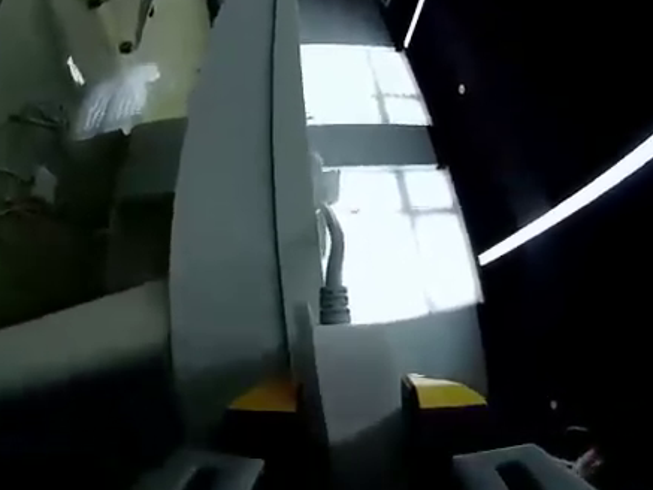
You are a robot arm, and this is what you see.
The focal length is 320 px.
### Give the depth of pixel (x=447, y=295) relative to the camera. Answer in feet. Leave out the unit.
9.5

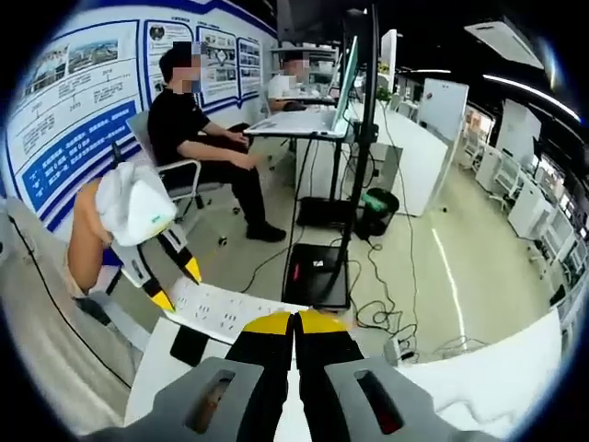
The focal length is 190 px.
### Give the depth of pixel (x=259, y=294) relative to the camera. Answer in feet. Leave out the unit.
3.5

